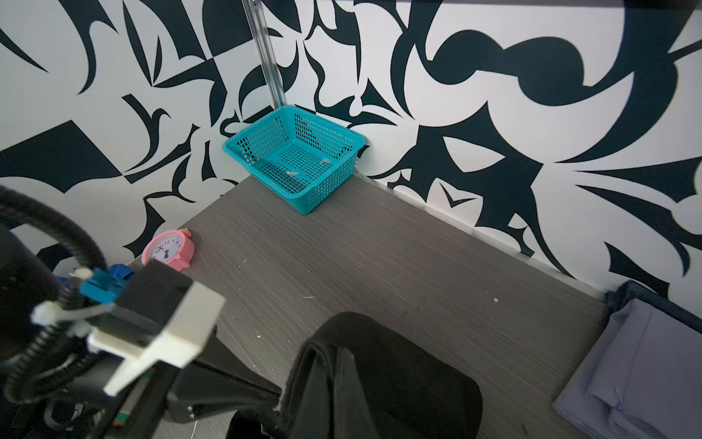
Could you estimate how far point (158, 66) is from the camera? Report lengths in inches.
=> It's roughly 22.1 in from the lens.
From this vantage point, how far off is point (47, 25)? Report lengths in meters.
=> Roughly 0.430 m.
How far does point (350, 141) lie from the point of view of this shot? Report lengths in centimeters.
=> It's about 67.9 cm away.
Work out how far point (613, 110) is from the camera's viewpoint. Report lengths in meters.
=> I'd estimate 0.324 m.
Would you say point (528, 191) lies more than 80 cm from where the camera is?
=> No.
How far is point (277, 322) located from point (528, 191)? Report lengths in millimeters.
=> 530 mm or so.
